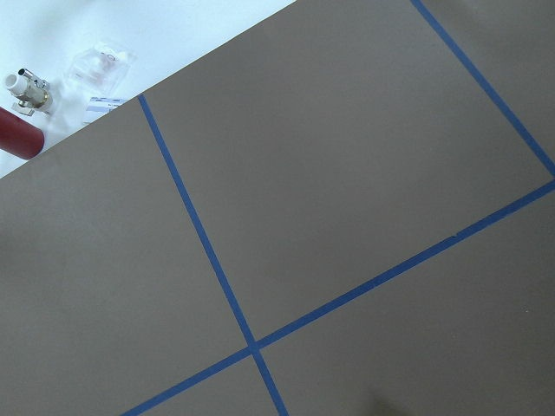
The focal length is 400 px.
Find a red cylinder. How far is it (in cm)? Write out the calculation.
Pixel: (22, 139)
Endpoints: (8, 151), (24, 121)
Size in pixels = sqrt((24 - 8)**2 + (151 - 121)**2) = 34 px
Actual size ~ 5.9 cm
Depth = focal length * actual size / size in pixels = 400 * 5.9 / 34 = 69.4 cm
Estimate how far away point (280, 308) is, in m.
0.48
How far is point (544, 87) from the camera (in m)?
0.48
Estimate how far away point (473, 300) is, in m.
0.44
